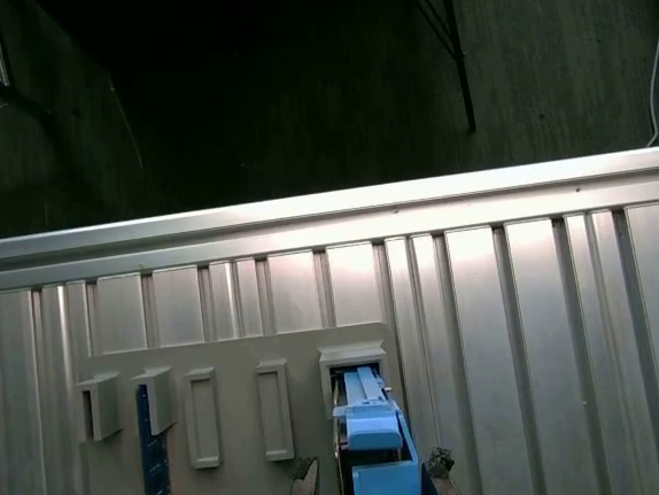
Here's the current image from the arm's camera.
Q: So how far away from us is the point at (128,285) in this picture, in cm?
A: That's 30.1 cm.
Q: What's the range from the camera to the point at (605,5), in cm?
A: The camera is 115.8 cm from the point at (605,5).
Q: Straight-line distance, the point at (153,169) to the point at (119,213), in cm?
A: It's about 13.8 cm.
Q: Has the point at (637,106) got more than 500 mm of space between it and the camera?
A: yep
